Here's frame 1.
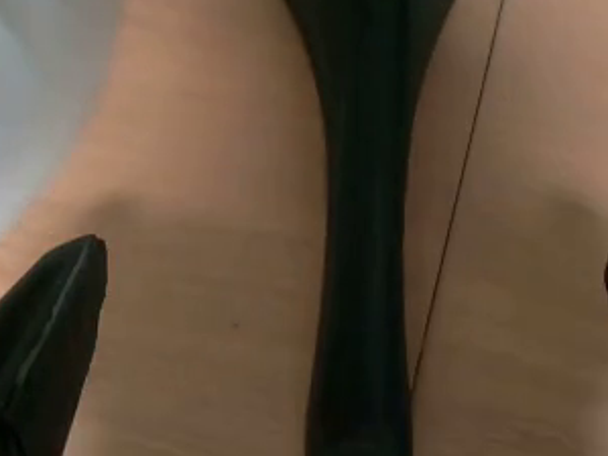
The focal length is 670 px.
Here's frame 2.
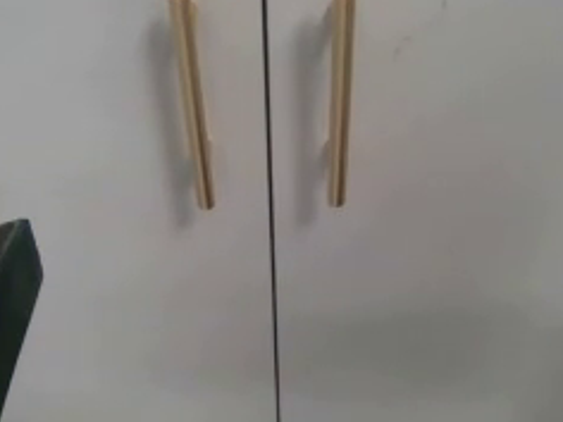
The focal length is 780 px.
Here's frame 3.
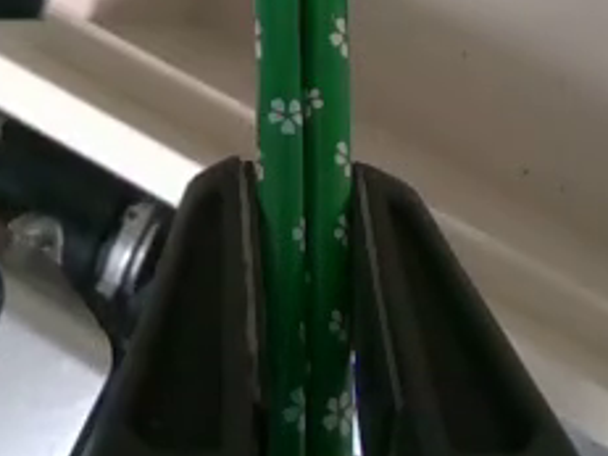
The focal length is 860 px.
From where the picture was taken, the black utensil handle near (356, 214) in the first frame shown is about 15.7 centimetres away.
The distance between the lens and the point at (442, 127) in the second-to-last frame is 46.0 centimetres.
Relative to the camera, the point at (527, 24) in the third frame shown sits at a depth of 44.7 centimetres.
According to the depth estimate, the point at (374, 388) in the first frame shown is 14.9 centimetres from the camera.
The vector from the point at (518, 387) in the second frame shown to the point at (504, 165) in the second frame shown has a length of 27.3 centimetres.
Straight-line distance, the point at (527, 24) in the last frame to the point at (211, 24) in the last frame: 16.1 centimetres.
